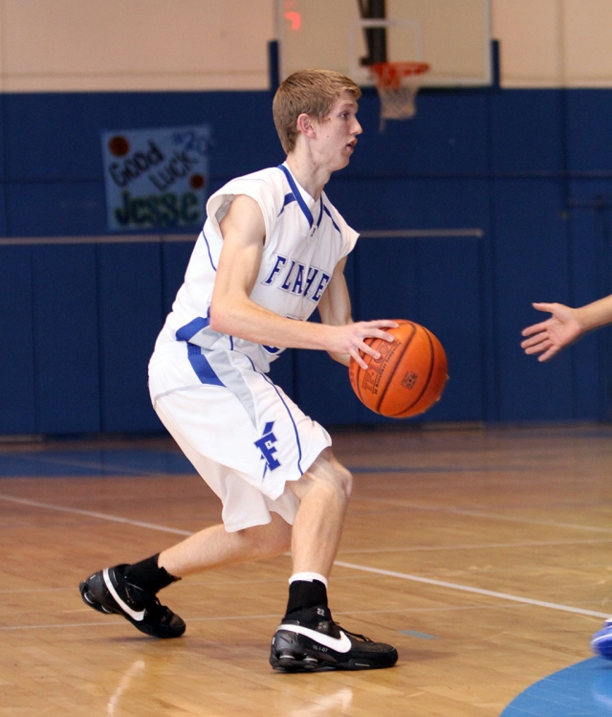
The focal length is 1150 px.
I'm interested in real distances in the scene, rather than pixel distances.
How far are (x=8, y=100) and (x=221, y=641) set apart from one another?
1135 centimetres

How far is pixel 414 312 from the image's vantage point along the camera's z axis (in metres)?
14.6

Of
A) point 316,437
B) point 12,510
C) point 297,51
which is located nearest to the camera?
point 316,437

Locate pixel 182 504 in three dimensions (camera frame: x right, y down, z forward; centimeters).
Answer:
(-84, 99, 781)

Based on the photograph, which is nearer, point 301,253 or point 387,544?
point 301,253

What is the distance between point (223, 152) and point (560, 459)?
6243 millimetres

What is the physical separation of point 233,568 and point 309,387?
29.7 ft

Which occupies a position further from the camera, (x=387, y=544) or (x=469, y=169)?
(x=469, y=169)

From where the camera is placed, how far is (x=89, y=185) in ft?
46.5

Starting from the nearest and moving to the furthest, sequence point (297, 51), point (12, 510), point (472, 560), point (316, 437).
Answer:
1. point (316, 437)
2. point (472, 560)
3. point (12, 510)
4. point (297, 51)

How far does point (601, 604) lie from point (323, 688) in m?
1.52

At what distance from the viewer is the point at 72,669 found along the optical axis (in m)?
3.52

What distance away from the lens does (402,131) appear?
1457 centimetres

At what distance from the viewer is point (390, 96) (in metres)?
13.6

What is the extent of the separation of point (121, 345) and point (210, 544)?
10.4m

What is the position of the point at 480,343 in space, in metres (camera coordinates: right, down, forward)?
(2.23, -0.20, 14.75)

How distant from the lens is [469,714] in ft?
9.54

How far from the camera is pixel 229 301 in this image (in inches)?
134

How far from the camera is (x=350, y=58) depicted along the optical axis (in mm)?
13516

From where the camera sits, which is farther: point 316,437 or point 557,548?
point 557,548

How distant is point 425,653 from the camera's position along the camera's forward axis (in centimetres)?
363

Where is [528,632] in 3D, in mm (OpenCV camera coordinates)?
(751, 923, 3895)

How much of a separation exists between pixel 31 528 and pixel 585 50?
10791mm
